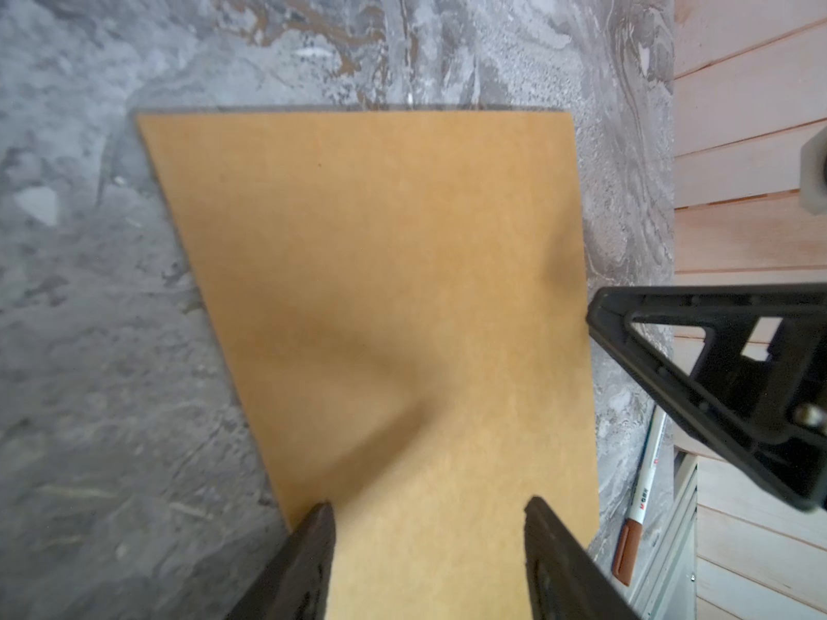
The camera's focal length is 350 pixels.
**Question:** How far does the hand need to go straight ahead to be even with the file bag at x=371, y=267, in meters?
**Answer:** The file bag at x=371, y=267: 0.033 meters.

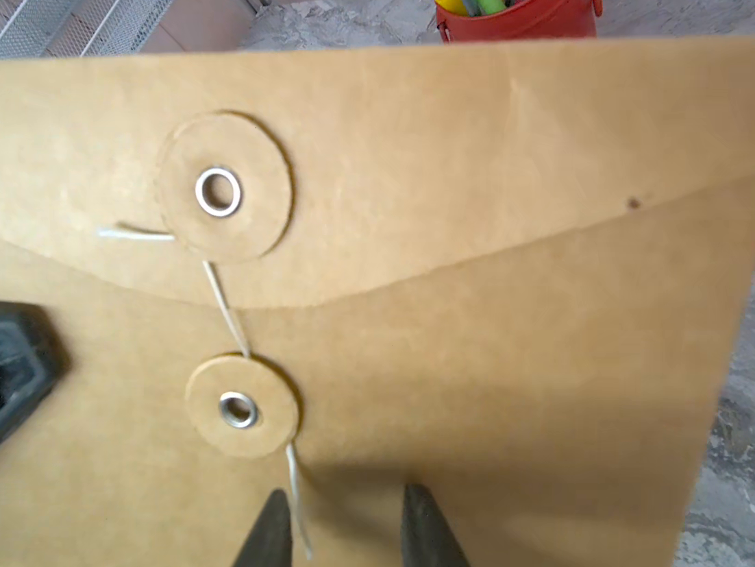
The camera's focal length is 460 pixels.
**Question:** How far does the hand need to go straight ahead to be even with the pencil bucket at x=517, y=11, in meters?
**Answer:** The pencil bucket at x=517, y=11: 0.248 meters.

